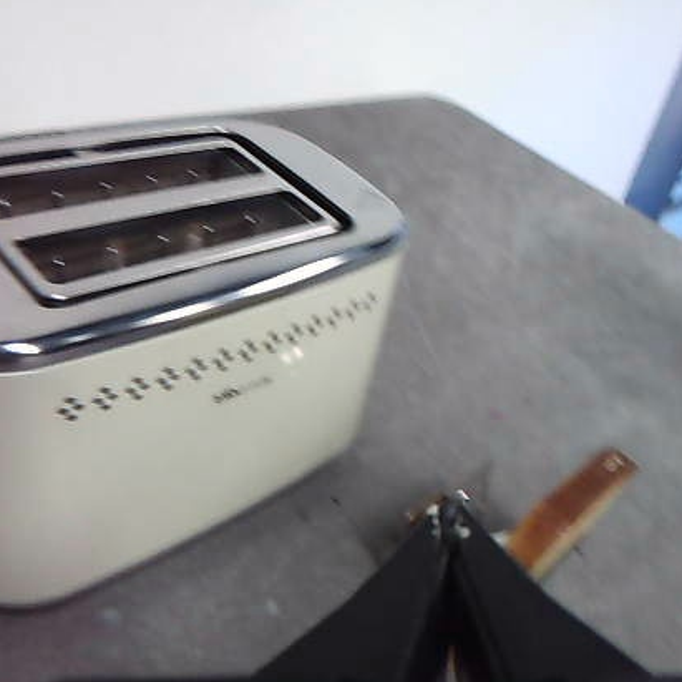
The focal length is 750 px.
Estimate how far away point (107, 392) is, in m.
0.303
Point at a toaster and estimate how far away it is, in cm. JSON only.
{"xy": [150, 306], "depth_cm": 30.2}
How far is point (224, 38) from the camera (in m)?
0.839
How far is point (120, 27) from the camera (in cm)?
74.7
